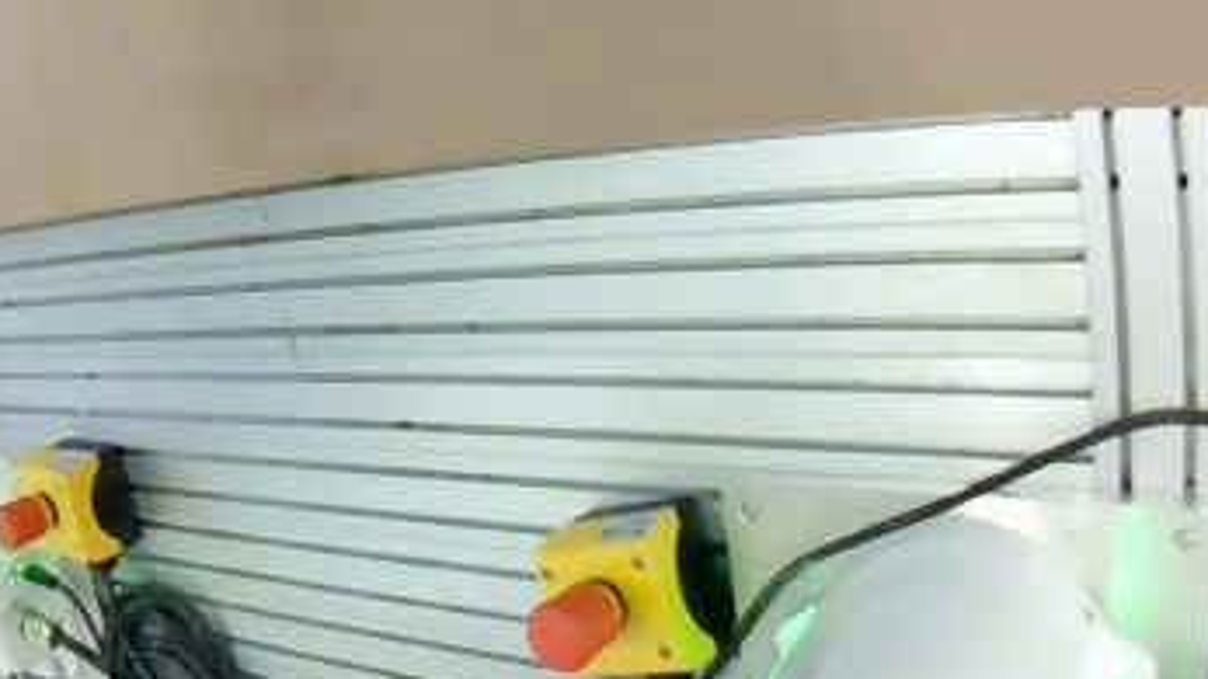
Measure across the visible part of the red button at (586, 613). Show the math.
Actual span ≈ 5.1 cm
Edge pixels: (536, 657), (615, 589)
Apparent span = √((615 − 536)² + (657 − 589)²) = 104 px
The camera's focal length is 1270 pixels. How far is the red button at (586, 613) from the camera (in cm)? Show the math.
Distance = focal length × actual span ÷ apparent span = 1270 × 5.1 ÷ 104 = 62.3 cm
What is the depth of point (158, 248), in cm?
83.5
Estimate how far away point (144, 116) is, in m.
0.592
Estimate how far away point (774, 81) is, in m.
0.399
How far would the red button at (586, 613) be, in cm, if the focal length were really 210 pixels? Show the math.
Distance = focal length × actual span ÷ apparent span = 210 × 5.1 ÷ 104 = 10.3 cm
